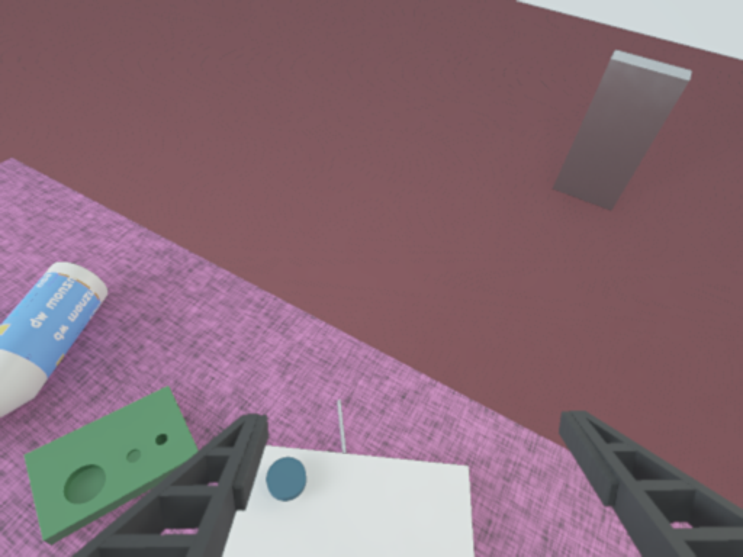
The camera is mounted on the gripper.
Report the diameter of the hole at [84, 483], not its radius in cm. 3.4 cm
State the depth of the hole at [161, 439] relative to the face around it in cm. 1.1 cm
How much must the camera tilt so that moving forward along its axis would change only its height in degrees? 41°
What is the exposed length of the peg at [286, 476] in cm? 1.2 cm
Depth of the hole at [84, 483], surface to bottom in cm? 0.9 cm
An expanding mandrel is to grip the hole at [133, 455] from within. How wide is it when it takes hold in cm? 1.3 cm
